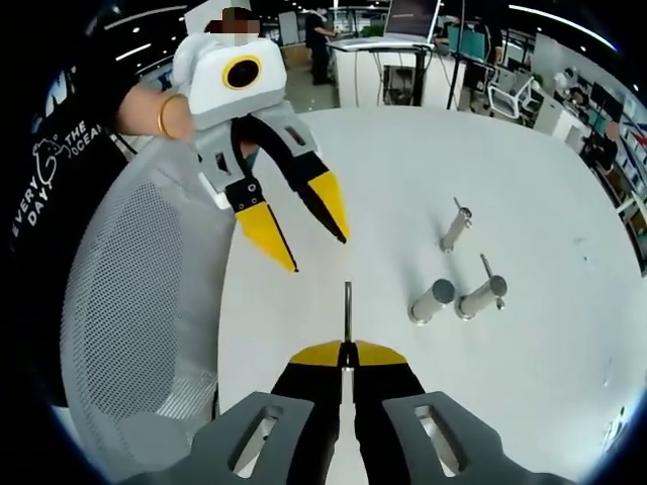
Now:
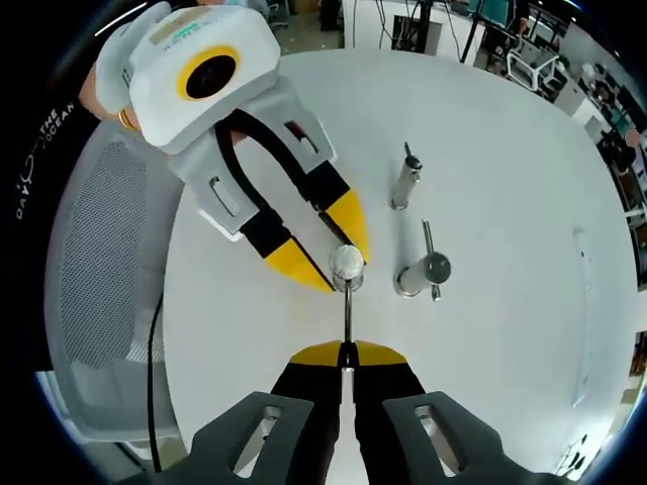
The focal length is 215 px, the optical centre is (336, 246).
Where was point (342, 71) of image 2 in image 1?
[367, 130]
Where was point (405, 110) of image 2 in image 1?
[431, 166]
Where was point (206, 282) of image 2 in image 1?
[278, 333]
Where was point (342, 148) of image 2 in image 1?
[390, 203]
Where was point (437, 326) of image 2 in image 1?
[491, 339]
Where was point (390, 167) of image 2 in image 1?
[433, 217]
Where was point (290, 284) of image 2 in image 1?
[371, 326]
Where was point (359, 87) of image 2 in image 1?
[387, 146]
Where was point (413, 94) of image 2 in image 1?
[433, 149]
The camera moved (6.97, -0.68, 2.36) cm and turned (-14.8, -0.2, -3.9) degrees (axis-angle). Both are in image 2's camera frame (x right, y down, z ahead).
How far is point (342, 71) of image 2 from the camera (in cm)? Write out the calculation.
Match in image 1: (367, 130)
Lens distortion: too large to triangulate
Depth ≈ 28.0 cm
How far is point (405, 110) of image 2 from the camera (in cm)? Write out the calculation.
Match in image 1: (431, 166)
Lens distortion: too large to triangulate
Depth ≈ 23.9 cm
